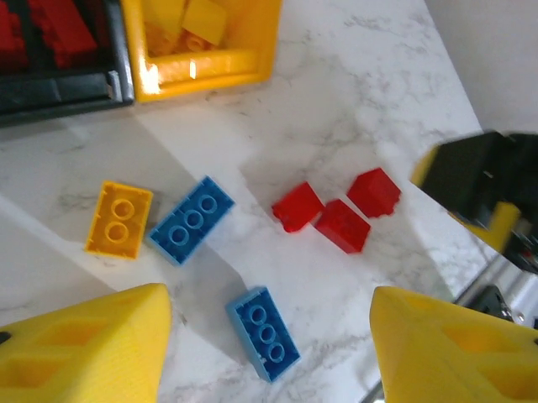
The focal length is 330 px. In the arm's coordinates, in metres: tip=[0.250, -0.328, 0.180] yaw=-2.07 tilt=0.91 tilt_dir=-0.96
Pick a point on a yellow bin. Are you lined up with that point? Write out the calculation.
Yellow bin: at (245, 42)
Spot straight below the gripper: (155, 293)
Error right in the picture ≈ 0.047 m
Error up in the picture ≈ 0.211 m
Picture right, in the arm's axes = (cos(yaw), sin(yaw)) = (cos(-2.07), sin(-2.07)) = (-0.479, -0.878)
Picture up, in the arm's axes = (-sin(yaw), cos(yaw)) = (0.878, -0.479)
Move = error right × picture right + error up × picture up = 0.047 × (-0.479, -0.878) + 0.211 × (0.878, -0.479) = (0.163, -0.142) m
New position = tip + move = (0.250, -0.328) + (0.163, -0.142) = (0.413, -0.470) m
Distance to move = √(0.163² + (-0.142)²) = 0.216 m
Lined up (within 0.02 m)? 0.216 ≥ 0.02, so no
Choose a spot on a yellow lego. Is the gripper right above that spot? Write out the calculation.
Yellow lego: at (122, 210)
Spot straight below the gripper: (155, 293)
Error right in the picture ≈ -0.031 m
Error up in the picture ≈ 0.053 m
Picture right, in the arm's axes = (cos(yaw), sin(yaw)) = (cos(-2.07), sin(-2.07)) = (-0.479, -0.878)
Picture up, in the arm's axes = (-sin(yaw), cos(yaw)) = (0.878, -0.479)
Move = error right × picture right + error up × picture up = -0.031 × (-0.479, -0.878) + 0.053 × (0.878, -0.479) = (0.061, 0.002) m
New position = tip + move = (0.250, -0.328) + (0.061, 0.002) = (0.311, -0.326) m
Distance to move = √(0.061² + 0.002²) = 0.061 m
Lined up (within 0.02 m)? 0.061 ≥ 0.02, so no
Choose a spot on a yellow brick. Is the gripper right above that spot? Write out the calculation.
Yellow brick: at (204, 20)
Spot straight below the gripper: (155, 293)
Error right in the picture ≈ 0.008 m
Error up in the picture ≈ 0.213 m
Picture right, in the arm's axes = (cos(yaw), sin(yaw)) = (cos(-2.07), sin(-2.07)) = (-0.479, -0.878)
Picture up, in the arm's axes = (-sin(yaw), cos(yaw)) = (0.878, -0.479)
Move = error right × picture right + error up × picture up = 0.008 × (-0.479, -0.878) + 0.213 × (0.878, -0.479) = (0.183, -0.109) m
New position = tip + move = (0.250, -0.328) + (0.183, -0.109) = (0.433, -0.437) m
Distance to move = √(0.183² + (-0.109)²) = 0.213 m
Lined up (within 0.02 m)? 0.213 ≥ 0.02, so no
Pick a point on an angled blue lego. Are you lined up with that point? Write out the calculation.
Angled blue lego: at (270, 348)
Spot straight below the gripper: (155, 293)
Error right in the picture ≈ 0.081 m
Error up in the picture ≈ -0.038 m
Picture right, in the arm's axes = (cos(yaw), sin(yaw)) = (cos(-2.07), sin(-2.07)) = (-0.479, -0.878)
Picture up, in the arm's axes = (-sin(yaw), cos(yaw)) = (0.878, -0.479)
Move = error right × picture right + error up × picture up = 0.081 × (-0.479, -0.878) + (-0.038) × (0.878, -0.479) = (-0.072, -0.053) m
New position = tip + move = (0.250, -0.328) + (-0.072, -0.053) = (0.178, -0.381) m
Distance to move = √((-0.072)² + (-0.053)²) = 0.089 m
Lined up (within 0.02 m)? 0.089 ≥ 0.02, so no
